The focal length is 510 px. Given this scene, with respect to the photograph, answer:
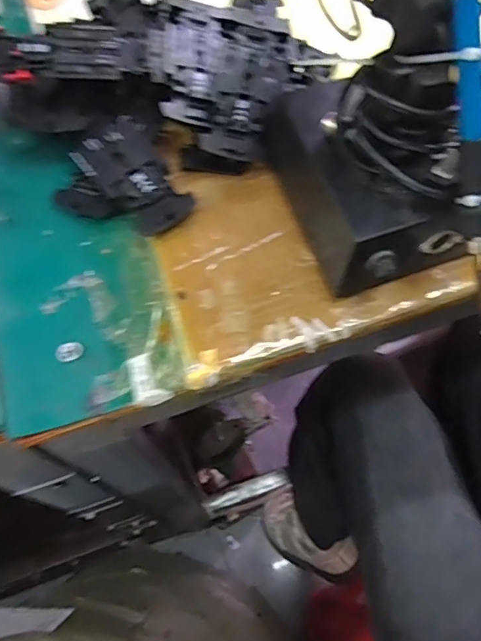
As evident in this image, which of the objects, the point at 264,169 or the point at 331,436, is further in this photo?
the point at 331,436

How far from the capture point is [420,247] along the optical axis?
0.306 m

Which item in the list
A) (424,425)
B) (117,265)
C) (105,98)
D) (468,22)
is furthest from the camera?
(424,425)

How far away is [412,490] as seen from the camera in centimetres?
49.6

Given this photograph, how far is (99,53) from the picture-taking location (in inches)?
14.36

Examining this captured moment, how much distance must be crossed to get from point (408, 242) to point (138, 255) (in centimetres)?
17.4

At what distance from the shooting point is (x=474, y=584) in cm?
43.5

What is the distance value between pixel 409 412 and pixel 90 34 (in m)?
0.455

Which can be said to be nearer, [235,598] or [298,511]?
[235,598]

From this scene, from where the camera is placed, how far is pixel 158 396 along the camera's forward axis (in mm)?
305

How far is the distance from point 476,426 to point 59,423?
0.490 meters

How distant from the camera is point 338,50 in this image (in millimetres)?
404

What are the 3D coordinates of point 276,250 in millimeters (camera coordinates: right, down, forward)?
(24, -47, 341)

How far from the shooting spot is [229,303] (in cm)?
32.5

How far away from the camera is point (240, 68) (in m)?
0.361

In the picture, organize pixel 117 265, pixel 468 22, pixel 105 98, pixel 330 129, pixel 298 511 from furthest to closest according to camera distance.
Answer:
1. pixel 298 511
2. pixel 105 98
3. pixel 117 265
4. pixel 330 129
5. pixel 468 22

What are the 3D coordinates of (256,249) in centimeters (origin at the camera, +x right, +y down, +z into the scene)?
(1.1, -4.8, 34.2)

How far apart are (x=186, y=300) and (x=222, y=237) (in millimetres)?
52

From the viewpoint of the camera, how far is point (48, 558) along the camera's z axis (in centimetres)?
82.5

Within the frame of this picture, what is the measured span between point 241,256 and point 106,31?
7.70 inches

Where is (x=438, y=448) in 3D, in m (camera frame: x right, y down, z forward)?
(0.208, 0.134, 0.531)

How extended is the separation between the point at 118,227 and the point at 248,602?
2.040 feet
